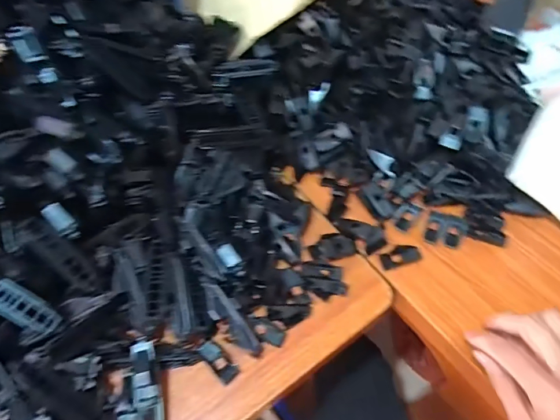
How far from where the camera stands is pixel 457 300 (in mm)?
394

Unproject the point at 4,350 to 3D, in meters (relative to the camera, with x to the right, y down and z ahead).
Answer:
(-0.209, 0.106, 0.315)

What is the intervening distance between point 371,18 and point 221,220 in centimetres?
28.9

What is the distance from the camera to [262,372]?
0.360 metres

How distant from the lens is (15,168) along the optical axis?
319mm

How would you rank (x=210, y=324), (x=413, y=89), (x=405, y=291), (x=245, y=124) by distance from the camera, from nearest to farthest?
(x=210, y=324)
(x=405, y=291)
(x=245, y=124)
(x=413, y=89)

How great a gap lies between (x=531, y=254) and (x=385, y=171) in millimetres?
169

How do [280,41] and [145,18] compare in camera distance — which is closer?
[145,18]

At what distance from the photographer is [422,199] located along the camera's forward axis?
18.08 inches

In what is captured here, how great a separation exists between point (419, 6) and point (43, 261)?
49.9cm

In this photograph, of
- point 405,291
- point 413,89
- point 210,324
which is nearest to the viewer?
point 210,324

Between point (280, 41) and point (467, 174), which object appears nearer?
point (467, 174)

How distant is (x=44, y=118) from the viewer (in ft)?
1.075

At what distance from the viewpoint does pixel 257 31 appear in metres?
0.484

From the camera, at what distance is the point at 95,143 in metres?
0.370

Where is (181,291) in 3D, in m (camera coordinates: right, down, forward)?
(-0.087, 0.072, 0.365)

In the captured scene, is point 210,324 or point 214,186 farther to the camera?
point 214,186

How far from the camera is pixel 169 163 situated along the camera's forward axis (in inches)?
16.67

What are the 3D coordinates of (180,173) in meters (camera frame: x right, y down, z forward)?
(-0.102, -0.038, 0.424)

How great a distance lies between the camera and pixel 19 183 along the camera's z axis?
1.012 feet

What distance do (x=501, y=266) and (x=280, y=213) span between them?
0.746ft

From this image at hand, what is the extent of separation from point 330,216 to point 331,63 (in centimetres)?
18.2

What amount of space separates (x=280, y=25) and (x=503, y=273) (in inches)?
14.42
